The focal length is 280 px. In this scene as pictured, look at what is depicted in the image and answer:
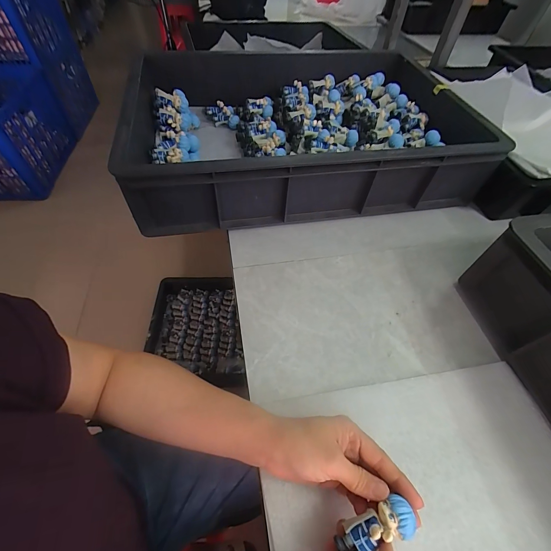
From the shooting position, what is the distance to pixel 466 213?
52.2 cm

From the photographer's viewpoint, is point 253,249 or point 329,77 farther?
point 329,77

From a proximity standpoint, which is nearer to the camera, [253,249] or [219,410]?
[219,410]

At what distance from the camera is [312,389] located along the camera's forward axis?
32.5 centimetres

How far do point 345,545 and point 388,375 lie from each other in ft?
0.556

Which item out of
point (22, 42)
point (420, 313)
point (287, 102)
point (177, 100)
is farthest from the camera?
point (22, 42)

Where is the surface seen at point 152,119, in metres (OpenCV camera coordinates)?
(-0.234, -0.295, 0.538)

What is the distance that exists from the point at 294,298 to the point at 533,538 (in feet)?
1.063

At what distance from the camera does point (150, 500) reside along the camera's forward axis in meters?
0.390

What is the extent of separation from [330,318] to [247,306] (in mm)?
112

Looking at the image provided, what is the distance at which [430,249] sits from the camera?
469mm

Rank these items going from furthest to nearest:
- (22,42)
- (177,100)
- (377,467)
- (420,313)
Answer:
(22,42)
(177,100)
(420,313)
(377,467)

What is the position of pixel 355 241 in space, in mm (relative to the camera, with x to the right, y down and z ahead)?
(132, -55, 466)

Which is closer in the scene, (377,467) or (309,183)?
(377,467)

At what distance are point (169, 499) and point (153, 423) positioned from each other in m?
0.208

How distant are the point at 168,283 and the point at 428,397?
106.7cm

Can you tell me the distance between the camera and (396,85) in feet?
2.055

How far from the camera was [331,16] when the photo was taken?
1446 mm

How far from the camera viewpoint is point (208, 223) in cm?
44.7

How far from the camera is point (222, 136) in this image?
2.051 ft

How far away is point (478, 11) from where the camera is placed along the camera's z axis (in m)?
1.310

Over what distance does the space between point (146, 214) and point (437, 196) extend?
1.611 feet

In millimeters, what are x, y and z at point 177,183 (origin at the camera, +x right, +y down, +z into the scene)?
(-126, -118, 364)
